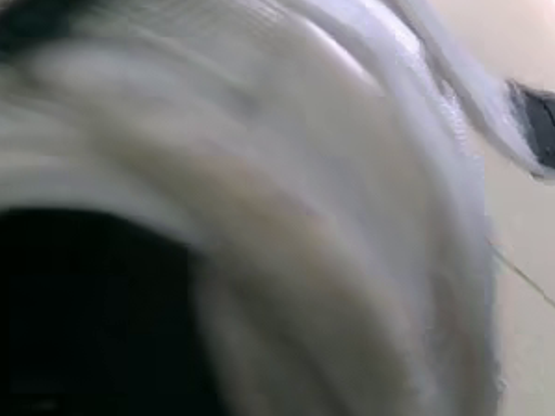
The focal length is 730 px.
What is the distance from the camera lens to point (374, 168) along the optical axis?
13.0 cm

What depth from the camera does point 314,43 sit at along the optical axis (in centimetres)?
13.2

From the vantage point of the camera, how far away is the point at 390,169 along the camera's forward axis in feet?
0.426

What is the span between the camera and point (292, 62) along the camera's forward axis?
0.132 meters

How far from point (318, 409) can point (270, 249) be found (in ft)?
0.090

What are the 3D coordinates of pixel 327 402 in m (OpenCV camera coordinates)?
(0.009, 0.032, 0.123)

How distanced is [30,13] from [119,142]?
2.9cm

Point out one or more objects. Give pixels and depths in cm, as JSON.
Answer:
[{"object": "white straps", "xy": [327, 54], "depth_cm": 13.2}]

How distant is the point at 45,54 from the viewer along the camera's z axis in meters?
0.126

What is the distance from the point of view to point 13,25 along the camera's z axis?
127 millimetres

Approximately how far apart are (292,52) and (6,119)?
0.049m

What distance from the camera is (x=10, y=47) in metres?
0.125

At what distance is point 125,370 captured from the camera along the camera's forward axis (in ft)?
0.369

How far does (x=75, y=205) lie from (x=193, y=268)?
0.072 feet

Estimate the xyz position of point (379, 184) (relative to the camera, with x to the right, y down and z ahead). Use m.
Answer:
(0.018, -0.004, 0.130)
